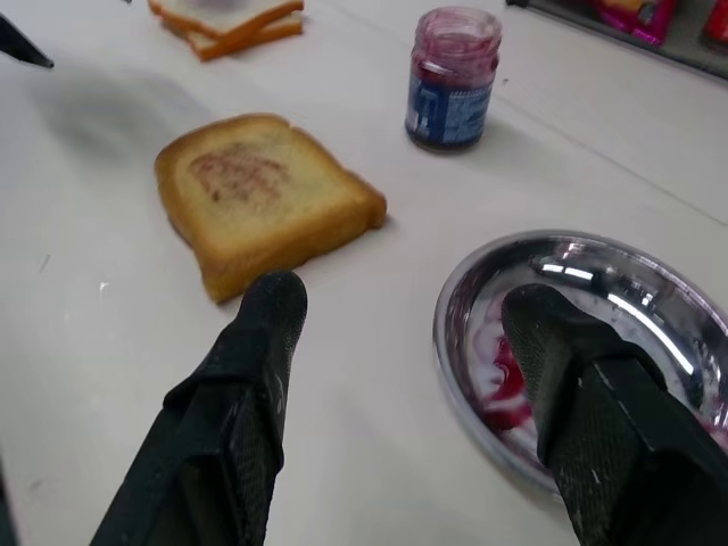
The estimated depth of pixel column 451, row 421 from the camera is 198 mm.
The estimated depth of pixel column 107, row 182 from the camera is 304 mm.
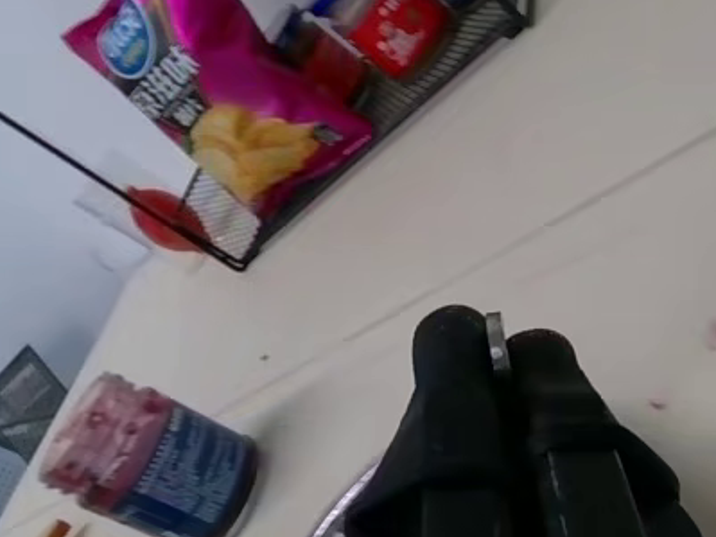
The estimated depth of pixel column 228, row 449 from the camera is 319 mm.
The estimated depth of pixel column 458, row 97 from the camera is 400 mm.
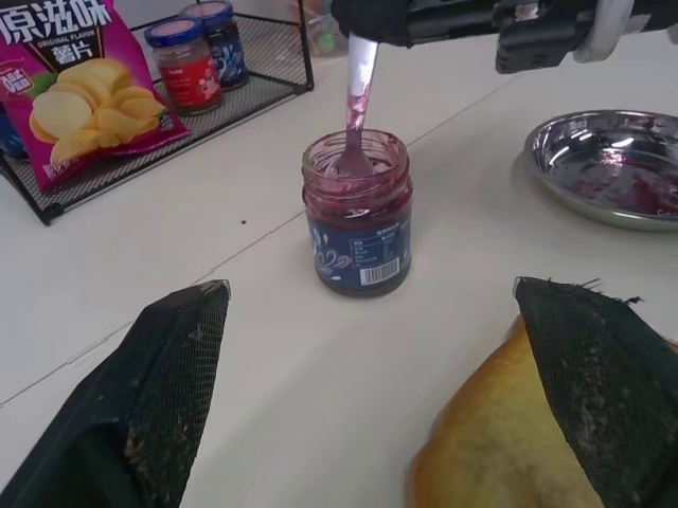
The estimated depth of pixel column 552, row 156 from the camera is 313 mm.
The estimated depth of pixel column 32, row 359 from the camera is 235 mm.
